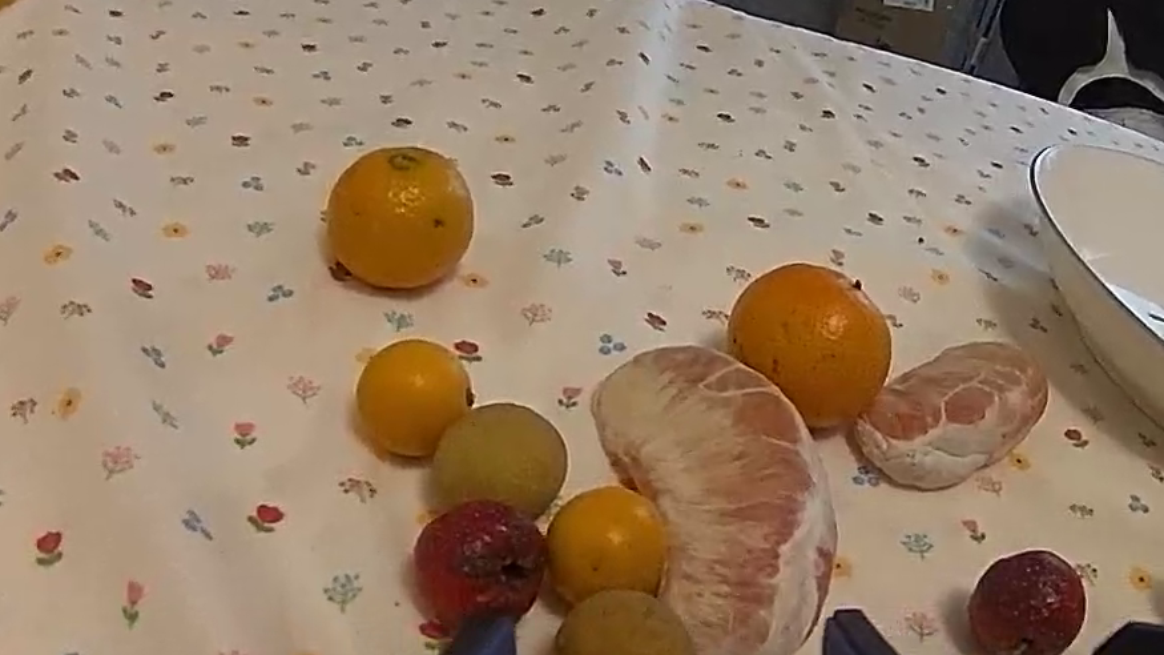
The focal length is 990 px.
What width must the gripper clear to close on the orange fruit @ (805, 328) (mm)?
About 41 mm
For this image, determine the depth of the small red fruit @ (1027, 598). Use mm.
About 199 mm
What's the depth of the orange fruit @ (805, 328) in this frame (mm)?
About 239 mm
